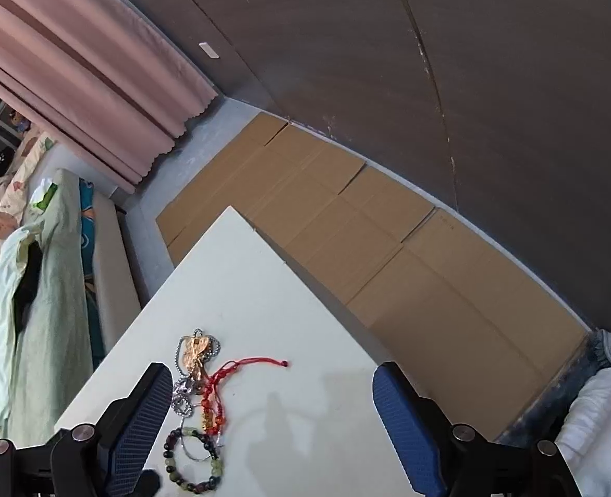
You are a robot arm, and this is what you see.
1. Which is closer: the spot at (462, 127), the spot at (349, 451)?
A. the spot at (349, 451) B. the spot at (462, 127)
A. the spot at (349, 451)
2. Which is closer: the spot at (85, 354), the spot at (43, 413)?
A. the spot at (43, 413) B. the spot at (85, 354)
A. the spot at (43, 413)
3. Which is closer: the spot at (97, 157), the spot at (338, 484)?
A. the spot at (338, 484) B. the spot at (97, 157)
A. the spot at (338, 484)
